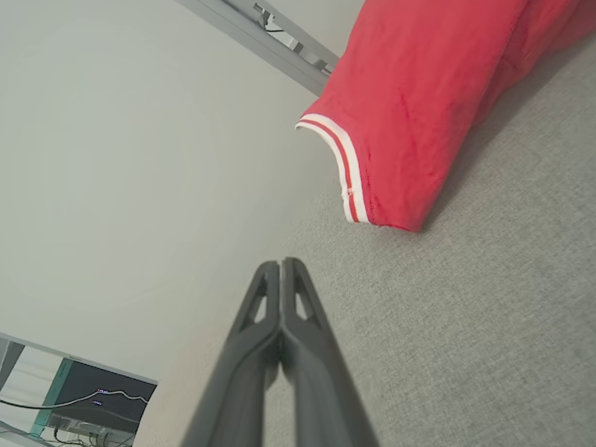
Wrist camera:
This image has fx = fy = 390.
What depth does the camera see the spot at (396, 115) at (meters)? around 0.240m
What depth does the camera see the spot at (156, 72) at (meters)? around 0.631m
What depth does the camera see the spot at (226, 415) at (meters)? around 0.062m
What depth does the camera see the spot at (380, 3) at (meters)? around 0.291m
What depth does the camera see the spot at (499, 90) at (meters)? around 0.216m
